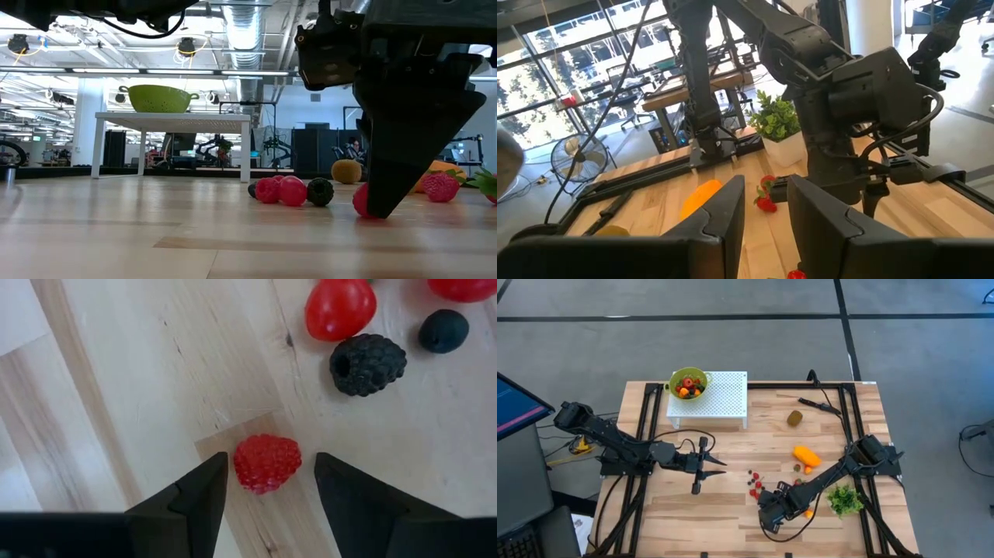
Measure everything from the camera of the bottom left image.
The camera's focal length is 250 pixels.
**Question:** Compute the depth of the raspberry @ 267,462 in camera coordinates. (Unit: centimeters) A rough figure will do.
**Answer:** The camera is 9 cm from the raspberry @ 267,462.

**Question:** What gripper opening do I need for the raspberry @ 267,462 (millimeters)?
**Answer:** Looks like 25 mm.

